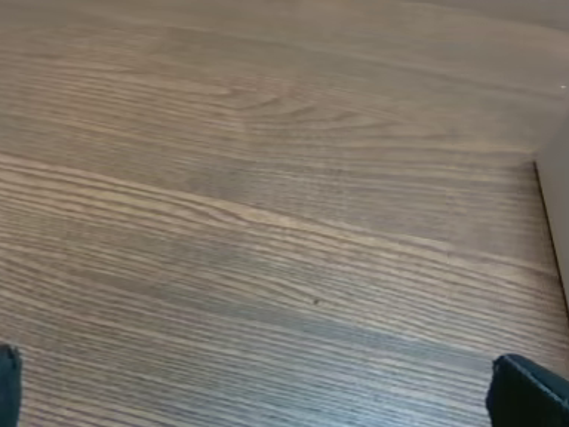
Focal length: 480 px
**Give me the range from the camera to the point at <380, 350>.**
~0.25 metres.

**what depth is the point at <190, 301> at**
~0.26 metres.

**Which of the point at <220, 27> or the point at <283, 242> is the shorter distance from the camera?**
The point at <283, 242>.

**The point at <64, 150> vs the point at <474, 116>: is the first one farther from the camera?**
No.

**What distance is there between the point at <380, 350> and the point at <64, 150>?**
~0.24 metres.

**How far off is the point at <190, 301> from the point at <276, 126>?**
~0.16 metres.

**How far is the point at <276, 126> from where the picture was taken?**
~0.36 metres.

